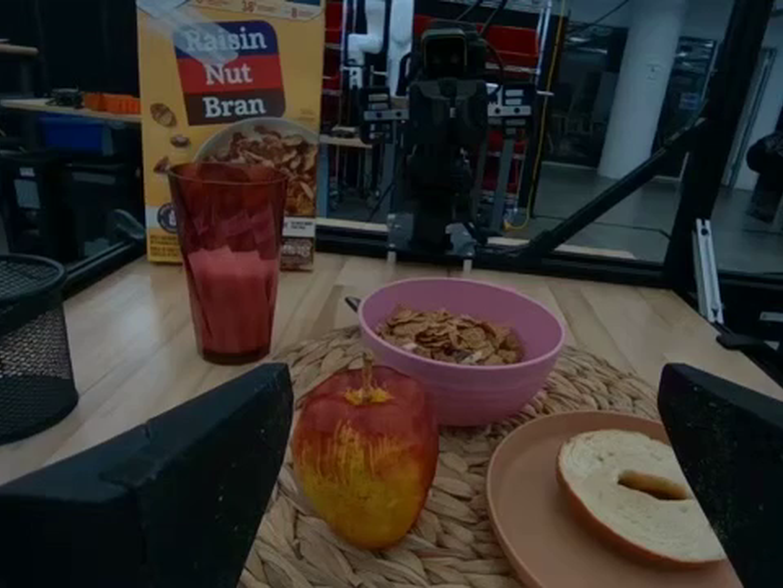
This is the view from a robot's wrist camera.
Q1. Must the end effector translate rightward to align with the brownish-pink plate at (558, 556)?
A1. Yes

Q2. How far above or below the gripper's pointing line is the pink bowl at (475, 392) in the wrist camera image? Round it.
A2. 11 cm down

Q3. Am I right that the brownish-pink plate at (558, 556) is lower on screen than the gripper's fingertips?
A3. Yes

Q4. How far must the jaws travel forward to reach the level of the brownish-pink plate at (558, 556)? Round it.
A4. 12 cm

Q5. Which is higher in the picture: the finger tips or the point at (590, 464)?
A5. The finger tips

